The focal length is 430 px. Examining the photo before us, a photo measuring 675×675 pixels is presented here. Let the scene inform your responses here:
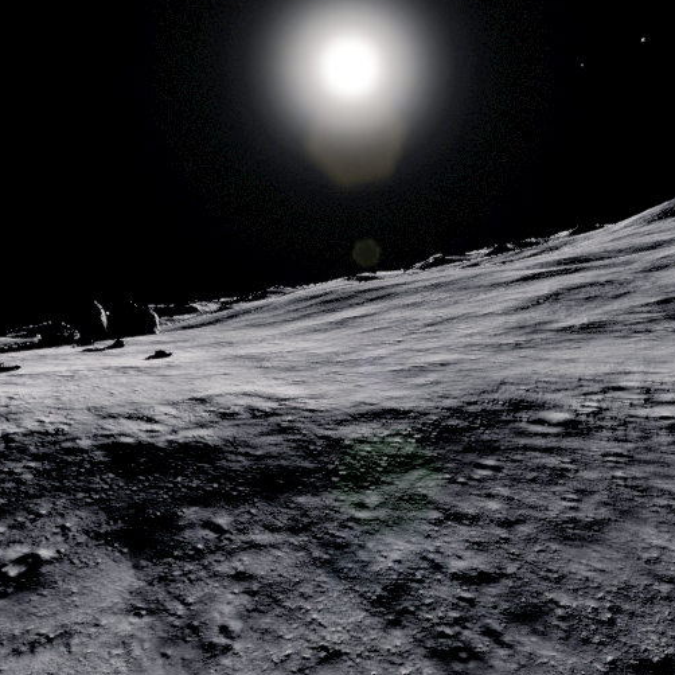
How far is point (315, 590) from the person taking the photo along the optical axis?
10.4 m

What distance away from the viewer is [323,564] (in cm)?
1122

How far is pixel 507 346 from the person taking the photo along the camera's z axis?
27726 mm

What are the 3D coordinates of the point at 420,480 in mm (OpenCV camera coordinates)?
(2700, 4520, 13935)

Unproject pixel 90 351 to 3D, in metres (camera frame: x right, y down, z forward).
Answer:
(-30.76, 1.55, 57.33)

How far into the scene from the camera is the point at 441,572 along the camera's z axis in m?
10.1

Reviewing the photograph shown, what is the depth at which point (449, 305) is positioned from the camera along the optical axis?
54.4 m

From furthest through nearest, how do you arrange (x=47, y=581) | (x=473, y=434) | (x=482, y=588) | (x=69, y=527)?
1. (x=473, y=434)
2. (x=69, y=527)
3. (x=47, y=581)
4. (x=482, y=588)

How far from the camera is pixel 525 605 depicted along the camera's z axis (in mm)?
8824

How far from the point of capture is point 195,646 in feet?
31.4

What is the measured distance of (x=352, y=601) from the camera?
9933 millimetres

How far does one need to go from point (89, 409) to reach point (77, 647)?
1568 cm

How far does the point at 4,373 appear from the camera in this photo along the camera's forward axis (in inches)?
1477

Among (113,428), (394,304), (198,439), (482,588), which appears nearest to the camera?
(482,588)

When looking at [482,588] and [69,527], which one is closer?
[482,588]

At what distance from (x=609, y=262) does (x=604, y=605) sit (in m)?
67.4

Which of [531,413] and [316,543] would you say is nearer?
[316,543]

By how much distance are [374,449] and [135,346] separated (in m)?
57.4

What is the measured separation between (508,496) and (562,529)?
182 cm

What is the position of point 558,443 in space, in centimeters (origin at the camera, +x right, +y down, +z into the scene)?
(759, 358, 1443)

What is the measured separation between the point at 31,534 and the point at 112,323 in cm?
7555

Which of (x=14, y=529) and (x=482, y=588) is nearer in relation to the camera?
(x=482, y=588)

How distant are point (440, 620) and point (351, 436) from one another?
9.17m
